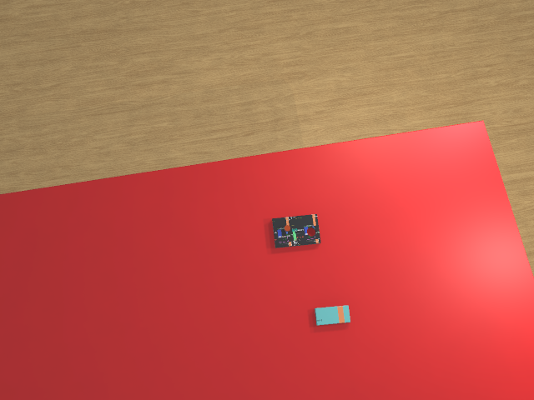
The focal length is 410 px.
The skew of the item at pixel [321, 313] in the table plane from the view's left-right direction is 5 deg.
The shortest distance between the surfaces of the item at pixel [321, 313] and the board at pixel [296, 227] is 13 centimetres.
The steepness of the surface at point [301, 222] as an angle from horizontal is 0 deg.
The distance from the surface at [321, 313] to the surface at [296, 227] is 17 centimetres.
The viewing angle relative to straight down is 14 deg.
